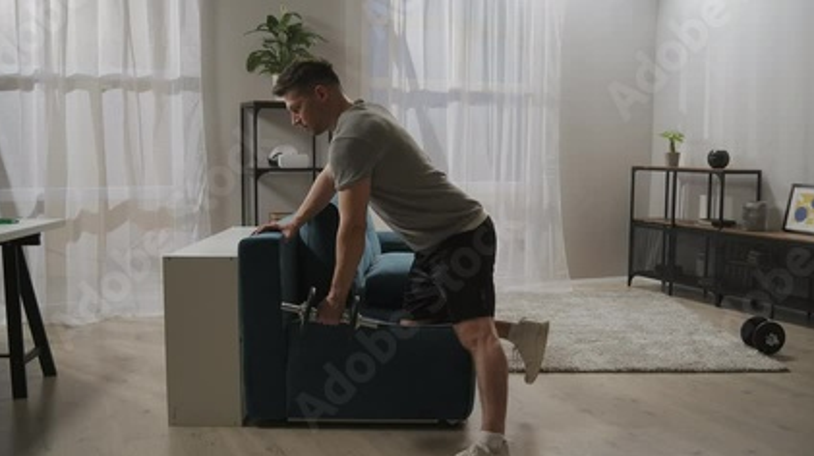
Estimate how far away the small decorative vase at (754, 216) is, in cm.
520.3
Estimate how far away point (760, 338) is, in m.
4.06
